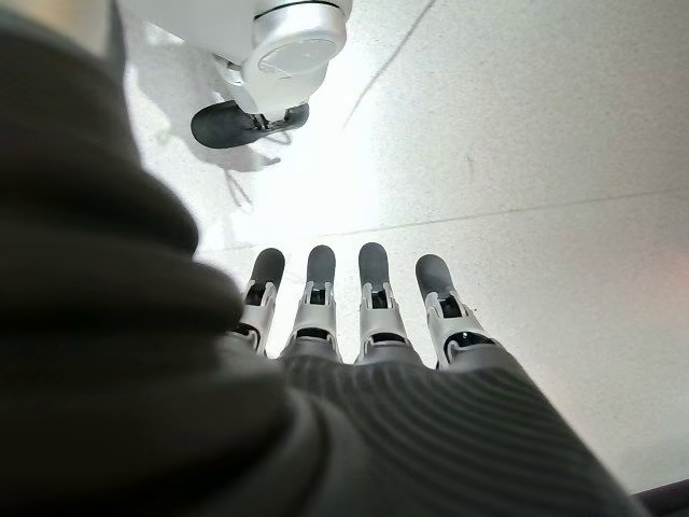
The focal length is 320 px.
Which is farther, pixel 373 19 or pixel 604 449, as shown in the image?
pixel 604 449

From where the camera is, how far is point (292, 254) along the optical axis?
545mm

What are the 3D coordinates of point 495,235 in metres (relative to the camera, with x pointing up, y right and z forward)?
(0.051, 0.341, 0.613)

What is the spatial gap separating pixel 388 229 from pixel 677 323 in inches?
29.51

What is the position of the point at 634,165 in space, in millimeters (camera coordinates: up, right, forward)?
(186, 608, 603)

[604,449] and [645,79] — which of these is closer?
[645,79]

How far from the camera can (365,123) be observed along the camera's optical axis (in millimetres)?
526

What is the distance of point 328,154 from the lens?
526 millimetres

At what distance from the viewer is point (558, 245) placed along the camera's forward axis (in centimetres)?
63.6

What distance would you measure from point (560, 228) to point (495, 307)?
0.645 feet

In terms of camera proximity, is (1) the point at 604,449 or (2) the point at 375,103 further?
(1) the point at 604,449

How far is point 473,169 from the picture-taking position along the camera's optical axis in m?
0.576

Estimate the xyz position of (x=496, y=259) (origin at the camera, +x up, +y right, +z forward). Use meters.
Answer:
(0.005, 0.350, 0.625)

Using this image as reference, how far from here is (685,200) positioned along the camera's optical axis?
2.077 feet

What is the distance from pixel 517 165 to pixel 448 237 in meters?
0.178

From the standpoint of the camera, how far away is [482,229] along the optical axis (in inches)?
23.88

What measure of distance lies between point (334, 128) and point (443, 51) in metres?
0.216

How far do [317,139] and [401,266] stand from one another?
27.2cm

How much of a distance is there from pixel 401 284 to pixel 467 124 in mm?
304

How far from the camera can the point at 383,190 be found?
0.559 m

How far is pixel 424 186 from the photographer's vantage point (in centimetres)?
57.0
